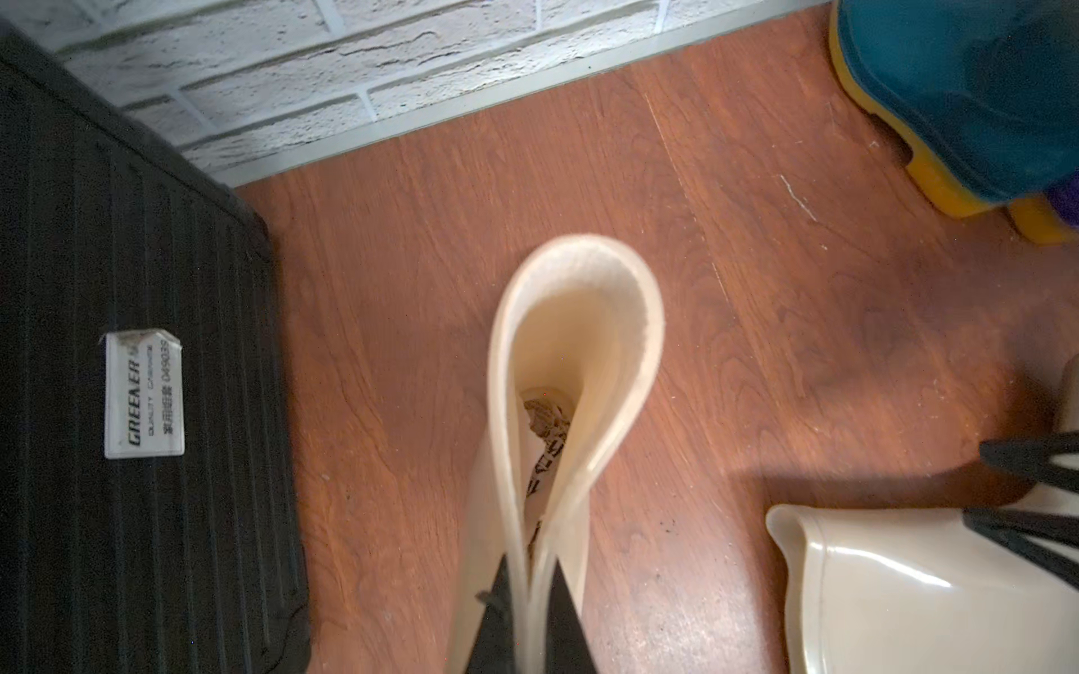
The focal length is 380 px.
1. Along its longest axis, how long is the white label seen at [144, 387]?
approx. 6.4 cm
2. Depth to the white label seen at [144, 387], please.
approx. 20.0 cm
